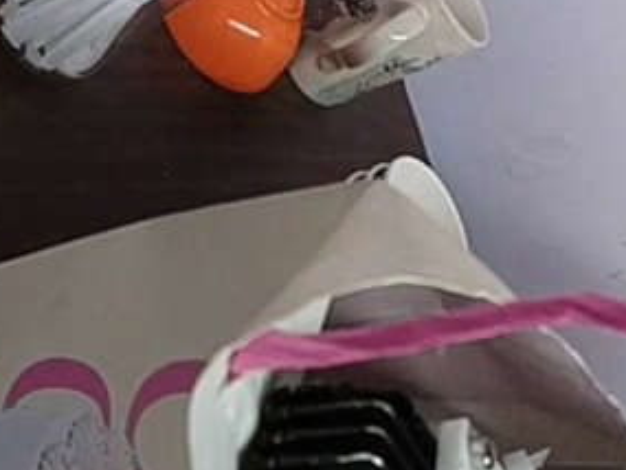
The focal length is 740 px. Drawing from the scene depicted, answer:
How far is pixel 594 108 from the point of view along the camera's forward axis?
684mm

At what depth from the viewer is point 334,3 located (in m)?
0.540

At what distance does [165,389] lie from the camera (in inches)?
4.83

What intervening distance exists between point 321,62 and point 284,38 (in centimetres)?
5.8

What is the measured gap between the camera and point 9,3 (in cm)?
34.8

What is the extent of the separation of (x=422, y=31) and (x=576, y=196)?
283 mm

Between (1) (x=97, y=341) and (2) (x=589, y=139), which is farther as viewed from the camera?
(2) (x=589, y=139)

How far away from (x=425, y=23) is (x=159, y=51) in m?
0.176

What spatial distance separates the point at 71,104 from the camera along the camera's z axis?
38.5 centimetres

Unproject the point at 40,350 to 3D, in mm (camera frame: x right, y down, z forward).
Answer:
(-58, 23, 148)

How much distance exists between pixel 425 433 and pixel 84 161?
30.6cm

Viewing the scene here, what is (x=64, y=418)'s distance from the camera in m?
0.135

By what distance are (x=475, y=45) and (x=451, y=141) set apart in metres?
0.263

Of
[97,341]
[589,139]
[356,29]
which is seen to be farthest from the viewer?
[589,139]

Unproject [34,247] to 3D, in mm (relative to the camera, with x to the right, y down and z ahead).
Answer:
(-133, 3, 337)

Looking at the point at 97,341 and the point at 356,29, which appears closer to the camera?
the point at 97,341

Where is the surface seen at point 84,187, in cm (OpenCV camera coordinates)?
(-11.9, -2.7, 37.5)

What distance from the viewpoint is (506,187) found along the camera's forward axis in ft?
2.415

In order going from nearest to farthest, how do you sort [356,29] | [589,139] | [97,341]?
[97,341] → [356,29] → [589,139]

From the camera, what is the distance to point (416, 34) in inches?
19.82

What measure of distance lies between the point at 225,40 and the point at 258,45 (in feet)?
0.076

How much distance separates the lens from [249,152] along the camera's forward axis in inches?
19.48
